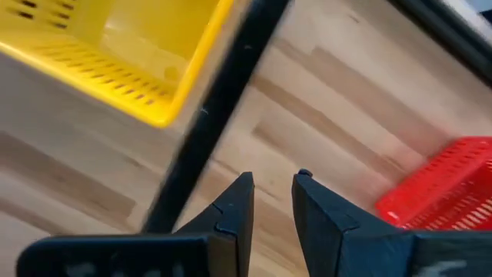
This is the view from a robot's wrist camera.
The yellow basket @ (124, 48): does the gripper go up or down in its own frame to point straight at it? Up.
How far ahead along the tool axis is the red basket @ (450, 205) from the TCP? 16cm.
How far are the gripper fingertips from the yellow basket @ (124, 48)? 22cm.
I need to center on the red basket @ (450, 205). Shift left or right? Right.
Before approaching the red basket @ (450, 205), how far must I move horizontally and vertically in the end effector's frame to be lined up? 23cm to the right / 13cm down.
